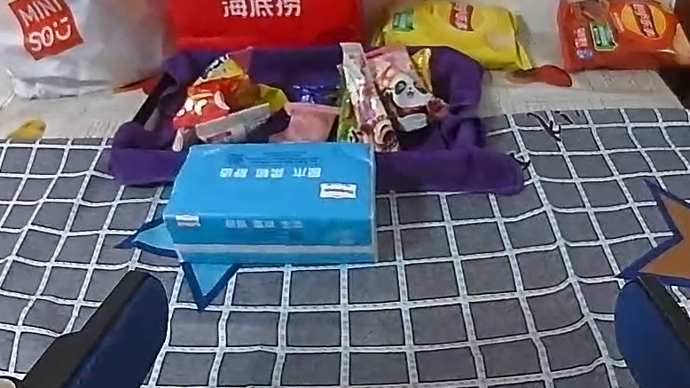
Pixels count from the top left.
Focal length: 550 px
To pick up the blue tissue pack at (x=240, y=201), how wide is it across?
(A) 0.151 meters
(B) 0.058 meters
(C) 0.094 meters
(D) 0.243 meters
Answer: (C)
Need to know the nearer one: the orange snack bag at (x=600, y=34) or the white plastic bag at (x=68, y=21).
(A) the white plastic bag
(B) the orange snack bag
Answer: (A)
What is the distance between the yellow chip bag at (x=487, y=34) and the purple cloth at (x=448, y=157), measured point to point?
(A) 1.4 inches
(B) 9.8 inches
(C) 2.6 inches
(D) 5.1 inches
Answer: (B)
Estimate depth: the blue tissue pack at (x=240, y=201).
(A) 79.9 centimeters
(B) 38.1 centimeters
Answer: (B)
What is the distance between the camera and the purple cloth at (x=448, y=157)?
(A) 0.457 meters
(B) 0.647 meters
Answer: (A)
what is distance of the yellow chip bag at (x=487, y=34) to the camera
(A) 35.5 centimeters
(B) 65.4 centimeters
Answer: (B)
